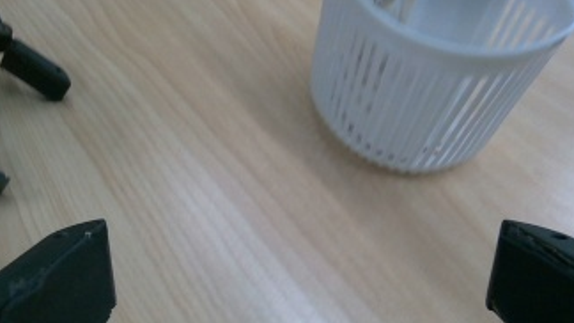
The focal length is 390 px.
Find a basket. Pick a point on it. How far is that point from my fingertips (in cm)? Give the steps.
Where the fingertips would meet: at (295, 231), depth: about 11.2 cm
Basket: at (438, 80), depth: about 16.8 cm
Ahead = object depth - fingertip depth = 16.8 - 11.2 = 5.6 cm
Right of the fingertips: about 6.7 cm
Down from the fingertips: about -6.3 cm
Distance = sqrt(ahead^2 + right^2 + down^2) = sqrt(5.6^2 + 6.7^2 + (-6.3)^2) = 10.8 cm
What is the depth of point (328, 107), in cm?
23.4
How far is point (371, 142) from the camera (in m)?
0.22
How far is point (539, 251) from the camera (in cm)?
7.4
